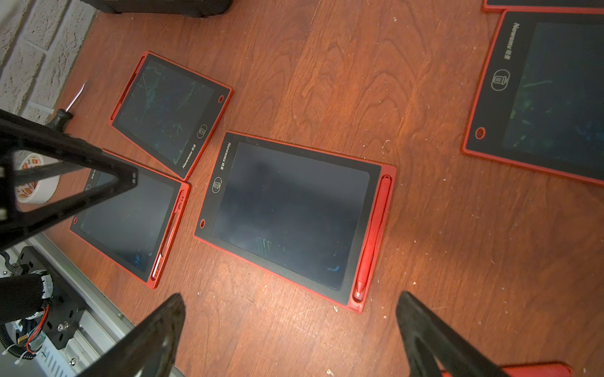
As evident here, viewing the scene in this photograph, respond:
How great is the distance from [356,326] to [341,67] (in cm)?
26.6

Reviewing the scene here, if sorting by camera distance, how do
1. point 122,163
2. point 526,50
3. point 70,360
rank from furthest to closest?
point 70,360
point 526,50
point 122,163

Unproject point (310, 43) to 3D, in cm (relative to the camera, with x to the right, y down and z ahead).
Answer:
(2.2, -17.2, 27.3)

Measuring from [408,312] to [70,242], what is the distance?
494 mm

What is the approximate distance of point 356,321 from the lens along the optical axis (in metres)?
0.21

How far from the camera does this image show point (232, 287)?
250mm

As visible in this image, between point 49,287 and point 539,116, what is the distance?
2.113ft

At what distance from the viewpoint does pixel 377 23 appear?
250mm

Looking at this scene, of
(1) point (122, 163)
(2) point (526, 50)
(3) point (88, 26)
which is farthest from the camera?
(3) point (88, 26)

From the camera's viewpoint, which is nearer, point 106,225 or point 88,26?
point 106,225

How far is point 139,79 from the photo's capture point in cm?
36.2

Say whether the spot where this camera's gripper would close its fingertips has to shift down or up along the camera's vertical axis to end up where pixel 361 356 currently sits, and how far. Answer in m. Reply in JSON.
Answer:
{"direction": "down", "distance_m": 0.100}

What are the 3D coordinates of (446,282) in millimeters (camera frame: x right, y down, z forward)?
(138, 80, 190)

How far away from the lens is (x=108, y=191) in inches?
6.11

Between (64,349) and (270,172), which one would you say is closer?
(270,172)

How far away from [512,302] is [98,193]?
1.093 feet

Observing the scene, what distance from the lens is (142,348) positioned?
65mm

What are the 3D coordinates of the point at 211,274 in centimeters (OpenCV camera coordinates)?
(-10.1, 10.1, 26.1)

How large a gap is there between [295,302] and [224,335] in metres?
0.09

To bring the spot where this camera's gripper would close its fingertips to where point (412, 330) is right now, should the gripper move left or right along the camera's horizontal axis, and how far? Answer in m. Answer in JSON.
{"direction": "right", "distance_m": 0.047}

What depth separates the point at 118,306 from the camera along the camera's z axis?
0.976ft

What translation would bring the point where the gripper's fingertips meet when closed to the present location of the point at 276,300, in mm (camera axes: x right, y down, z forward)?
(-19, 66, 138)

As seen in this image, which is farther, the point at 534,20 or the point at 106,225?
the point at 106,225

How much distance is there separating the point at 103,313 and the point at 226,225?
23.3 centimetres

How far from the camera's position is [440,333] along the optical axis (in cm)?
7.1

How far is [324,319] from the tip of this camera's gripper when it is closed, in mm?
146

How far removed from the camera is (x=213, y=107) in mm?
302
